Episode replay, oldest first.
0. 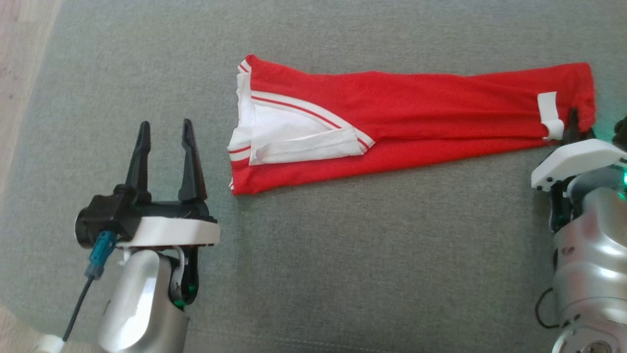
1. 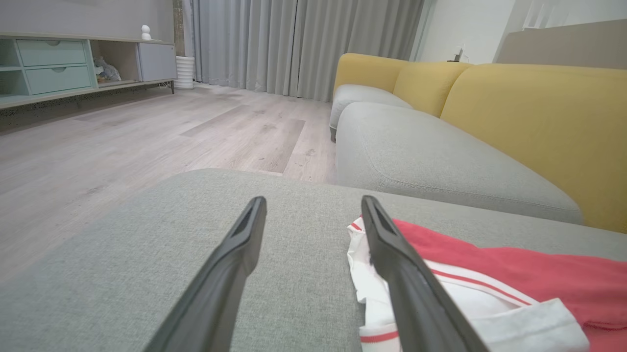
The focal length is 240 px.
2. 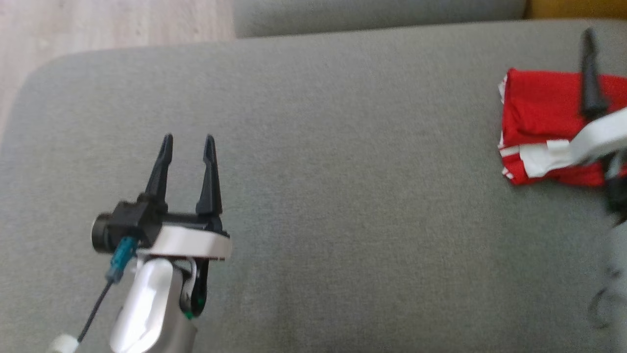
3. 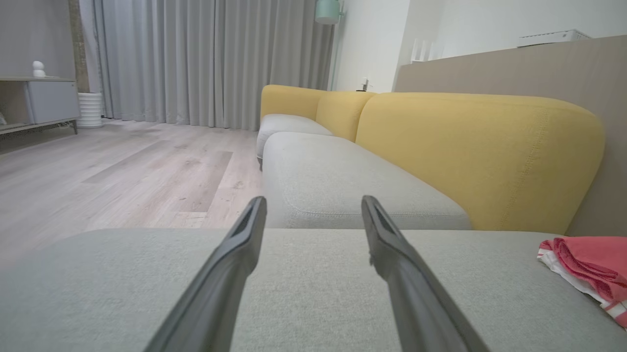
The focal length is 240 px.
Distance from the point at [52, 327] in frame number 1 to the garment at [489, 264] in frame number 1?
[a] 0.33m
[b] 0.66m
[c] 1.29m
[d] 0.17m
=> a
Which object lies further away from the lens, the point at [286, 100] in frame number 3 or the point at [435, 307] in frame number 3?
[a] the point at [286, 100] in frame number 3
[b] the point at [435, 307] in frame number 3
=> a
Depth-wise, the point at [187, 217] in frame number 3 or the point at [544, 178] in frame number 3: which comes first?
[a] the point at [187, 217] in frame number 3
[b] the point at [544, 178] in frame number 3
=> b
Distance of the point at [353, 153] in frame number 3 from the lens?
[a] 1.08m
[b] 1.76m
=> a
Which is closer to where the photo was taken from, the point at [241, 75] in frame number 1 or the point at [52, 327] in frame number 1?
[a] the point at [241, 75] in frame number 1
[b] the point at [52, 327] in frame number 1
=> b
